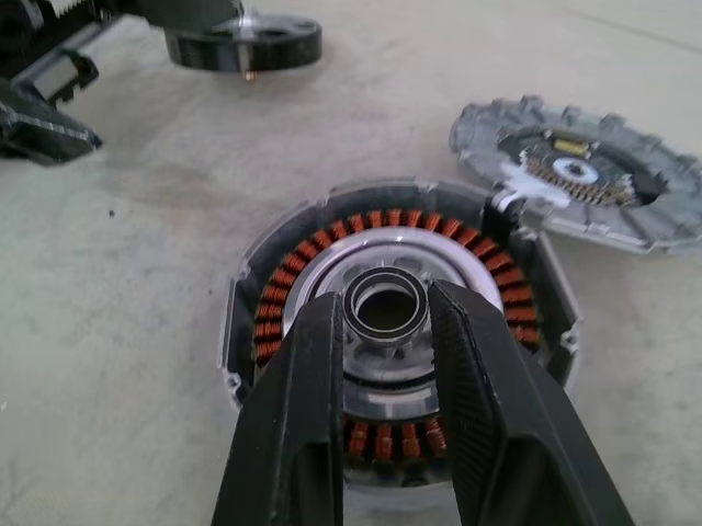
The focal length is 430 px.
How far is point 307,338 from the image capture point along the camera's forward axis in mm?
73

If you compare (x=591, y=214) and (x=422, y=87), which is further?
(x=422, y=87)

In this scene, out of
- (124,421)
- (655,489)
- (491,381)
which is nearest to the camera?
(491,381)

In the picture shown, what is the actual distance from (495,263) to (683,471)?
0.071m

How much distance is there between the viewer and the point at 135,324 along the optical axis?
0.164m

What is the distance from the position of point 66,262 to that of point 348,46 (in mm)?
206

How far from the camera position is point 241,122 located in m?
0.235

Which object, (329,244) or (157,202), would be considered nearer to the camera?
(329,244)

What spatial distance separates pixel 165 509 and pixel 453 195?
0.428 ft

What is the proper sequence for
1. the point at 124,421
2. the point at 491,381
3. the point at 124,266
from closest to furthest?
the point at 491,381
the point at 124,421
the point at 124,266

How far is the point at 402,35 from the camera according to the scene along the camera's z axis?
27.7 centimetres

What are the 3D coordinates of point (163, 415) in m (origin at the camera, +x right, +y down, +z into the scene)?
(-0.060, 0.050, 0.139)

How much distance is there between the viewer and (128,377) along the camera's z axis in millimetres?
150

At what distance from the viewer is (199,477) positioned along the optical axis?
0.126 metres

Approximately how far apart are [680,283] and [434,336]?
105 millimetres

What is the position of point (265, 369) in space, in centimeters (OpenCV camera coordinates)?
(-1.3, 1.8, 7.0)

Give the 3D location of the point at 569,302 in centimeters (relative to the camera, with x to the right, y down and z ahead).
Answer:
(5.9, 1.1, 11.5)

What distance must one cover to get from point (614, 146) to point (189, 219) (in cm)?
18.1

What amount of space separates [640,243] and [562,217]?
0.88 inches

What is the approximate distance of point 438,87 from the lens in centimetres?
23.2

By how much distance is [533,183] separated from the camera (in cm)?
14.0

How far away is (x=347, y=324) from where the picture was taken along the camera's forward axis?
0.384ft

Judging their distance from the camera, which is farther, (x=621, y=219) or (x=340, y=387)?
(x=621, y=219)
